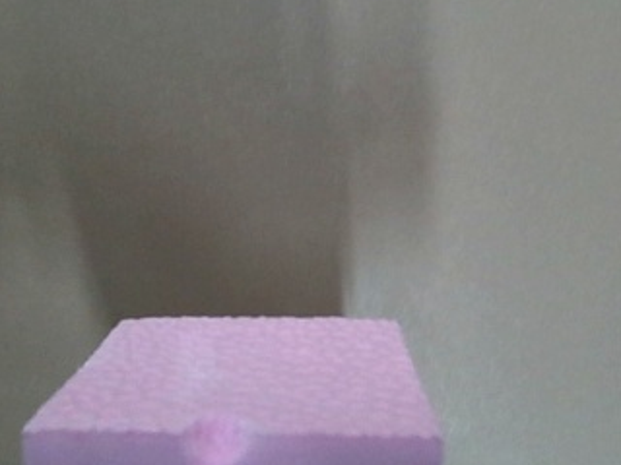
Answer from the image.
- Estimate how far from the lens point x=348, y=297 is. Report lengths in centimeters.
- 20.8 cm
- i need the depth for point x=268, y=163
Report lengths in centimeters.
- 19.9 cm
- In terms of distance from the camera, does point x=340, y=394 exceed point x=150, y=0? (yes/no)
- no
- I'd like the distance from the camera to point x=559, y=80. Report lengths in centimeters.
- 19.7 cm
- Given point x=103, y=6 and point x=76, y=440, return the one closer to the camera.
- point x=76, y=440
